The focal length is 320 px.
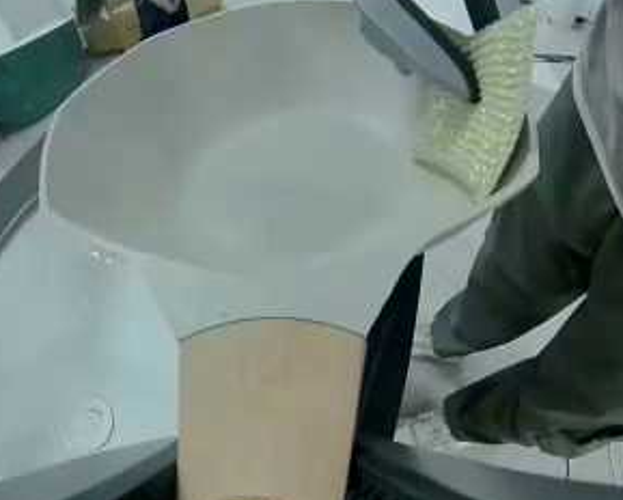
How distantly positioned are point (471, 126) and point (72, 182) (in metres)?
0.243

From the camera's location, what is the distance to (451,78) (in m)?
0.171

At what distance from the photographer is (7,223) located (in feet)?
0.882

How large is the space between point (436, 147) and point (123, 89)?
245mm

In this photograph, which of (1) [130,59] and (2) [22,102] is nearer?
(1) [130,59]

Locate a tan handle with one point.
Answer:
[266, 384]

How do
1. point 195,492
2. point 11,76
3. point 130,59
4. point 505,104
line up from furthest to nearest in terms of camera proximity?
point 11,76 > point 130,59 > point 505,104 > point 195,492

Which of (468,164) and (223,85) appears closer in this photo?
(468,164)

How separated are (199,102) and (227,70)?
0.042 metres

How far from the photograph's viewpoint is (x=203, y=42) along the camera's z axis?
0.886ft

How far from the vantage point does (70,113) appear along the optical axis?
19.0 centimetres

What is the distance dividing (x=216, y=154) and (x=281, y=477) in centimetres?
27.3

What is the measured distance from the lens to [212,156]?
287 millimetres

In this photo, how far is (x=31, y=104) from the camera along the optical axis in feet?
5.975

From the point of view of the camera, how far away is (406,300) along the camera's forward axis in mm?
189

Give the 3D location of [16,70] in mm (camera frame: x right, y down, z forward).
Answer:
(-1945, -1306, 1543)

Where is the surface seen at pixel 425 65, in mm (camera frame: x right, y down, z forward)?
(66, -103, 172)

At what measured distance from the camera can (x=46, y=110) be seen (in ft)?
6.462
